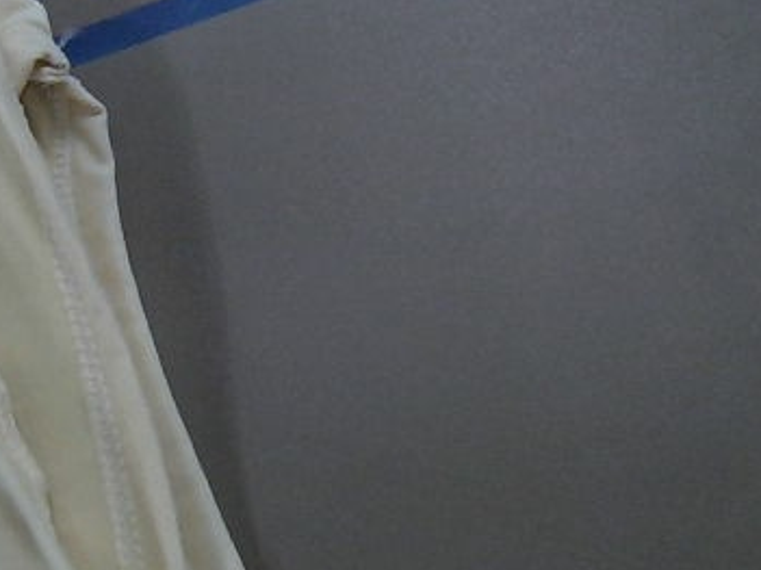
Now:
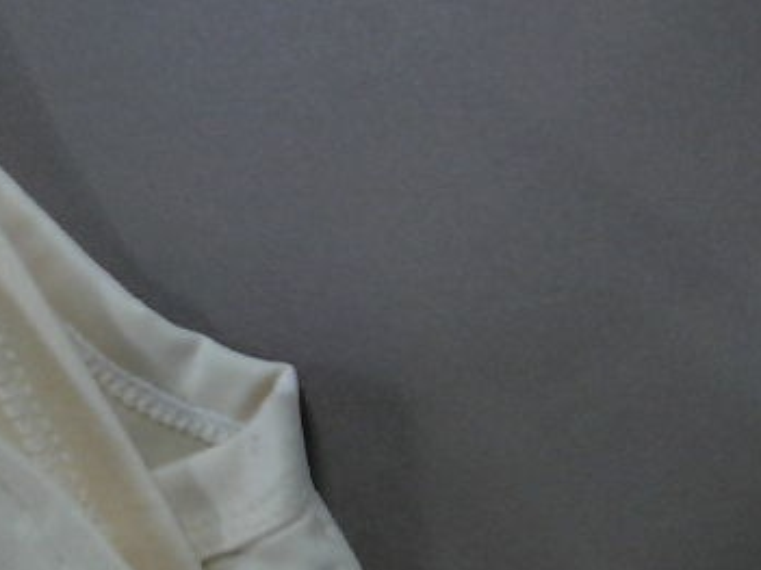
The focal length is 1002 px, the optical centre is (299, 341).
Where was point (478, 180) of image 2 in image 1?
out of view
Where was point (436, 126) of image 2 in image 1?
[510, 542]
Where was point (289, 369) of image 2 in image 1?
out of view
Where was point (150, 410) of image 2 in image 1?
out of view
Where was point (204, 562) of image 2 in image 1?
out of view
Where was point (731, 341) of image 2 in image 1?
out of view
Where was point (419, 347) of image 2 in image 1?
out of view
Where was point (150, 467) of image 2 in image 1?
out of view
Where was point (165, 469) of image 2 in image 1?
out of view
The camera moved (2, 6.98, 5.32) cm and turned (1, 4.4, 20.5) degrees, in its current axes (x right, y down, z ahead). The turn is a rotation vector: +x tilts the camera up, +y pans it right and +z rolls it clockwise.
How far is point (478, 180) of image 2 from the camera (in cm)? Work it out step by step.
Same point in image 1: out of view, so can't triangulate
Depth: about 17.1 cm
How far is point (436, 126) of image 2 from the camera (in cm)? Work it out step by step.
Same point in image 1: (510, 542)
Lens distortion: small
Corrected for the turn = (510, 542) rotated by (-1, -4.4, -20.5) degrees = (492, 484)
Disparity in y = 484 - 126 = 358 px
Pixels from centre = 484 - 341 = 143 px
Depth = (focal length * move down - pixels from centre * move ahead) / disparity = (1002 * 6.98 - 143 * 5.32) / 358 = (6993.96 - 760.76) / 358 = 6233.2 / 358 = 17.4 cm
